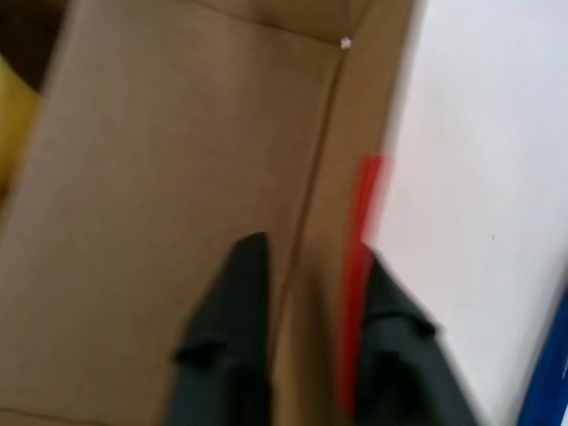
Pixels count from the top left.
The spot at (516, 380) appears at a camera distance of 17.5 centimetres.
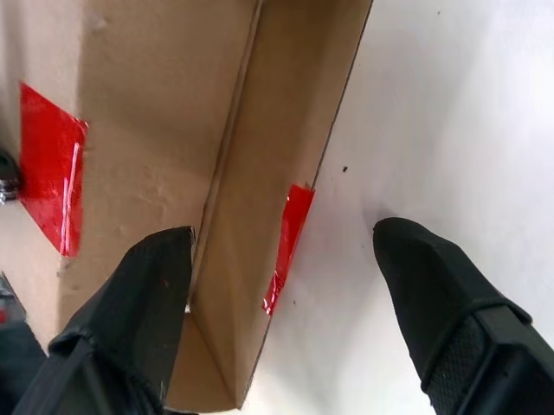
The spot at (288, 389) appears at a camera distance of 13.9 centimetres.
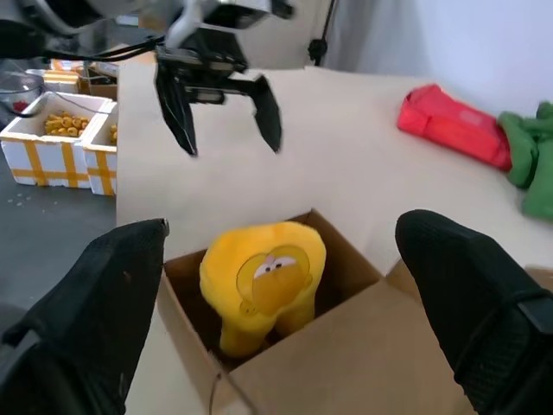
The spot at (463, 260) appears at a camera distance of 6.9 centimetres.
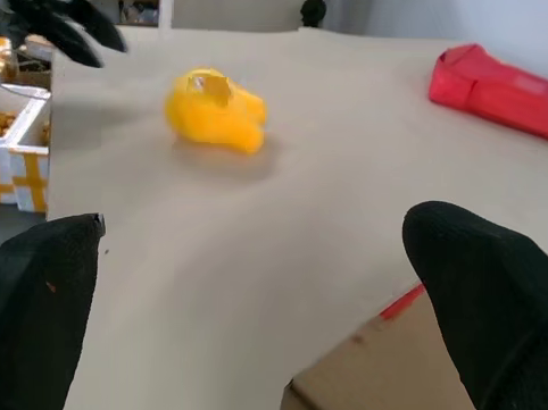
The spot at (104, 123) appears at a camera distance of 40.9 centimetres.
